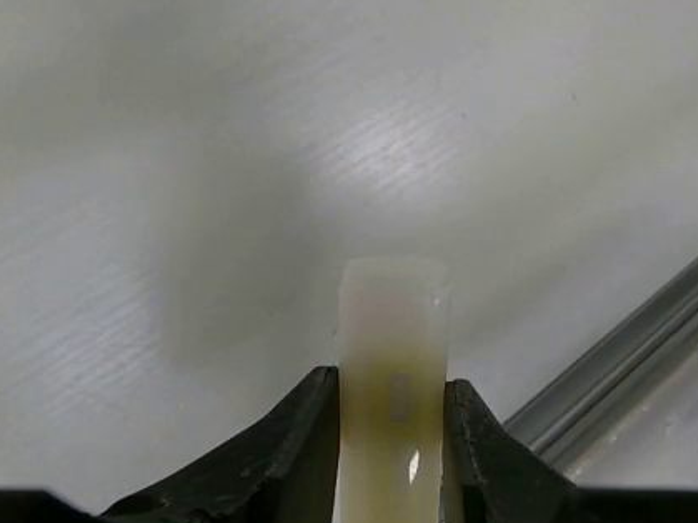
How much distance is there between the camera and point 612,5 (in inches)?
10.85

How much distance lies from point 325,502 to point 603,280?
256 millimetres

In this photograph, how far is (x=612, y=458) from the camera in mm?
380

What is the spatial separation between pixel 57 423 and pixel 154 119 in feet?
0.339

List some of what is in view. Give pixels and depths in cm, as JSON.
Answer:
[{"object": "pale yellow stick", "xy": [392, 457], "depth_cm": 14.2}]

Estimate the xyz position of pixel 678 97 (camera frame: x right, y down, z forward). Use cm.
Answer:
(16.3, -8.1, 31.4)

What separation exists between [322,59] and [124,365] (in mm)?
121

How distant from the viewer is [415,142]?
9.87 inches

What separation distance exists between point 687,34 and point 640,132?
0.050 metres

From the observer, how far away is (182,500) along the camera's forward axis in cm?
7.5

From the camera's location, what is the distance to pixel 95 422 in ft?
0.740

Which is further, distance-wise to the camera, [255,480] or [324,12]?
[324,12]

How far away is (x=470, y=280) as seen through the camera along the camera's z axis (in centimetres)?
28.6

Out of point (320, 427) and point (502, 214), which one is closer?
point (320, 427)

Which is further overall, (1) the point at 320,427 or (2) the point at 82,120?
(2) the point at 82,120

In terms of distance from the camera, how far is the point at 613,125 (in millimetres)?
298

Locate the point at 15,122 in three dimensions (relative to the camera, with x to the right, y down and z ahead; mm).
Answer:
(-90, -37, 190)

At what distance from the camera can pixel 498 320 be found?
11.91 inches
